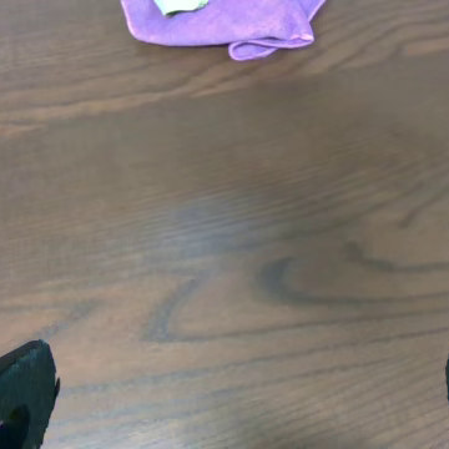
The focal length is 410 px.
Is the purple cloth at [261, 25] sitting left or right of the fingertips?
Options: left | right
right
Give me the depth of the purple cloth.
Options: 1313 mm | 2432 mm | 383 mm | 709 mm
383 mm
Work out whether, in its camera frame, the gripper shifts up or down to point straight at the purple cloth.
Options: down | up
up
